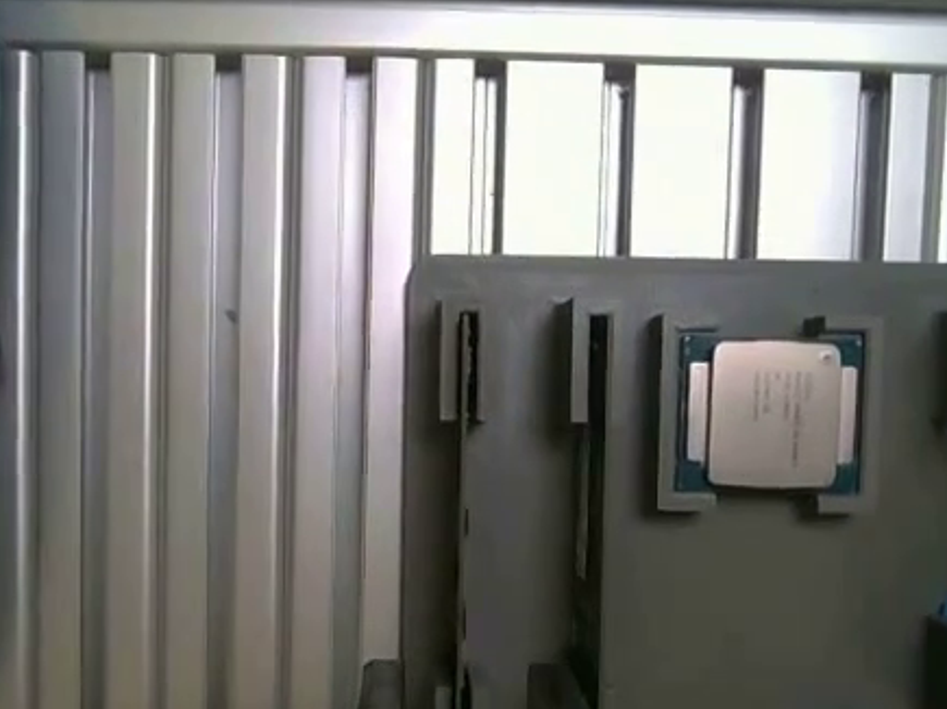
Prompt: From this photo, how wide is the square silver processor?
Response: 4 cm

Prompt: how far away is the square silver processor from the camera in this shot
Response: 25 cm

